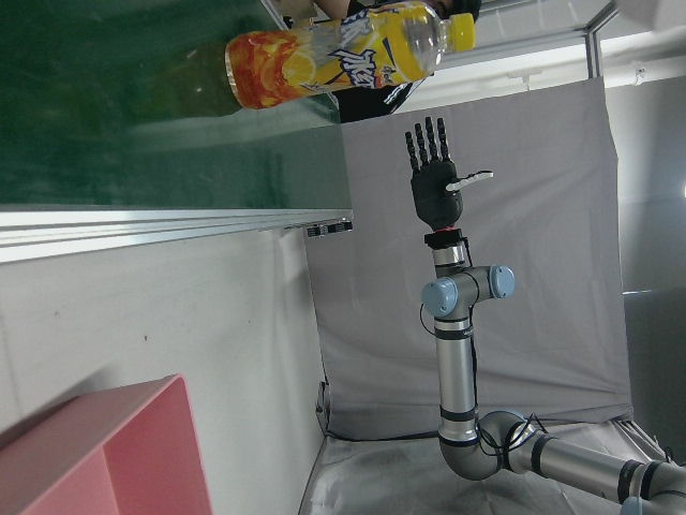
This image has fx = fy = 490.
Question: Say the depth of the spot at pixel (x=39, y=350). (Unit: mm) Number only.
Answer: 445

Question: Say the depth of the spot at pixel (x=119, y=417). (Unit: mm) Number only.
Answer: 400

Question: Say the depth of the spot at pixel (x=241, y=73). (Unit: mm) Number only.
Answer: 439

Question: Say the depth of the spot at pixel (x=393, y=293). (Unit: mm) Number only.
Answer: 1534

